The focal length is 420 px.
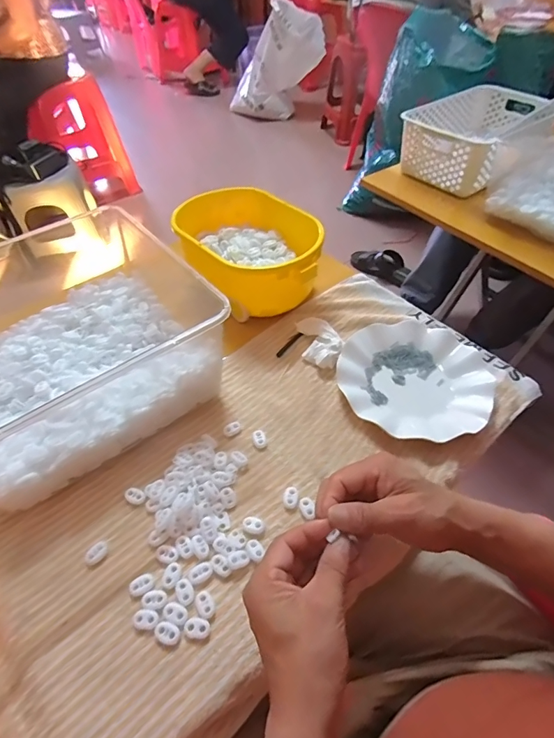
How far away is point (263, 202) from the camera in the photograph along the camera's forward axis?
25.80 inches

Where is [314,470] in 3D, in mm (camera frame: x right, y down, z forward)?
(40, 110, 455)

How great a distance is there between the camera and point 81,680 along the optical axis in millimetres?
344

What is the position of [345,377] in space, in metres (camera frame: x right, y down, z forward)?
(0.085, 0.011, 0.526)

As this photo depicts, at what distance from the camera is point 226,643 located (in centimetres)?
35.2

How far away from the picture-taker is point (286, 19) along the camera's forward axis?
7.089ft

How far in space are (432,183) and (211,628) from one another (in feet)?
2.891

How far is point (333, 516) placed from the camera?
0.335 metres

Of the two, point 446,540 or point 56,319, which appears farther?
point 56,319

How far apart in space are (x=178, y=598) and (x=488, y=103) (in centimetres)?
116.9

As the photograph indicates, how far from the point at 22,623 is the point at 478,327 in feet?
4.208

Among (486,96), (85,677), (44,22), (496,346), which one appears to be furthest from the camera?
(44,22)

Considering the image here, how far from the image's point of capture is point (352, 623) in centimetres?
44.2

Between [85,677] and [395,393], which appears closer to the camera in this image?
[85,677]

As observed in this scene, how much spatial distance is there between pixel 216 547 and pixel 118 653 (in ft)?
0.369

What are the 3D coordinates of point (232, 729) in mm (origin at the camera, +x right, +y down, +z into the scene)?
(-37, 300, 349)

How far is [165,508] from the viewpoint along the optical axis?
1.377 feet

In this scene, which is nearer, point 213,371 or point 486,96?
point 213,371

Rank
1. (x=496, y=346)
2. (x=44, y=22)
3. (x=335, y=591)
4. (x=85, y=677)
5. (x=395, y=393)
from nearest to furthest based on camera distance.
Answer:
(x=335, y=591), (x=85, y=677), (x=395, y=393), (x=496, y=346), (x=44, y=22)

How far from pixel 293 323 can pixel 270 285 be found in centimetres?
6.8

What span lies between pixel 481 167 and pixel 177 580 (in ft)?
2.790

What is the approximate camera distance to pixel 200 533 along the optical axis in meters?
0.409

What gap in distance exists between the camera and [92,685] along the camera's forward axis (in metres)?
0.341
